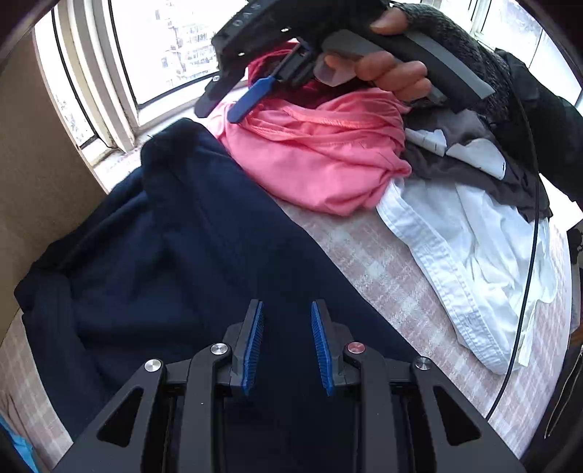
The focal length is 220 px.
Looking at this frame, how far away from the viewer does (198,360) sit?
0.069 meters

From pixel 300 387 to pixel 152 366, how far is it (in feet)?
0.268

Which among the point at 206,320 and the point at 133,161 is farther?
the point at 133,161

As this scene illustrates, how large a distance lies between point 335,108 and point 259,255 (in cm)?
14.2

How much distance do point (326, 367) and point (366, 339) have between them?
0.053m

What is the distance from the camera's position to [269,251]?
0.423ft

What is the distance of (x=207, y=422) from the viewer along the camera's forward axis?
0.140 feet

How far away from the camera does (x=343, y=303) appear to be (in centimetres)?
12.3

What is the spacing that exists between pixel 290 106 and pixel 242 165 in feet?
0.233

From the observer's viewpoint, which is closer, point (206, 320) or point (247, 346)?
point (247, 346)

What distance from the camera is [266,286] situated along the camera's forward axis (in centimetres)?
12.5

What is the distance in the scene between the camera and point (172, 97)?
0.208 metres

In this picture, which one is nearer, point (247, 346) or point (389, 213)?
point (247, 346)

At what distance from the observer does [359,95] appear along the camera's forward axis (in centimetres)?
15.9

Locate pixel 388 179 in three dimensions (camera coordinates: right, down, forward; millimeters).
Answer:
(78, -52, 158)

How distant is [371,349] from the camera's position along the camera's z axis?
0.244ft

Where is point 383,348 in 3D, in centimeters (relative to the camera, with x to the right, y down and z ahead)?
(5.6, 6.0, 11.4)

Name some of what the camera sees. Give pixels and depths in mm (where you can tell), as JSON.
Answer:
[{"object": "checked pink cover", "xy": [383, 266], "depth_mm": 149}, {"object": "pink garment", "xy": [321, 156], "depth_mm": 162}, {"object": "white shirt", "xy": [474, 255]}, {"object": "navy garment", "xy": [190, 255], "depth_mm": 133}, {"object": "grey garment", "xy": [474, 160]}]
